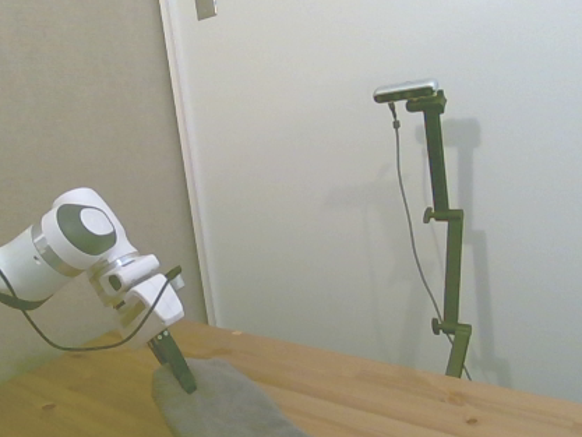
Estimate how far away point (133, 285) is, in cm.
76.3
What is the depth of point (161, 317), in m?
0.75
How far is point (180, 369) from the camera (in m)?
0.82
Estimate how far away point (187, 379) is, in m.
0.83
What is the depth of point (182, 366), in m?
0.82
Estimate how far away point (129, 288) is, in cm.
77.2
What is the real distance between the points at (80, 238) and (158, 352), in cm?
22.2
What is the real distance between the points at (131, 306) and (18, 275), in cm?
16.8
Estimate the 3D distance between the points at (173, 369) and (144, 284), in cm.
14.6
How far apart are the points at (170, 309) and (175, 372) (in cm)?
11.9
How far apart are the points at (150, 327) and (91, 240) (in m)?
0.15
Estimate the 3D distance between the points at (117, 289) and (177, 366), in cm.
14.6
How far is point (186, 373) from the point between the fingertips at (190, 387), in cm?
2.4
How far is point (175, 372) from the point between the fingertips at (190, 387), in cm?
3.6
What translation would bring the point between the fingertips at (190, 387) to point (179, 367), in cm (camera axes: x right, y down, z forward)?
-1.6, -3.1, -1.0
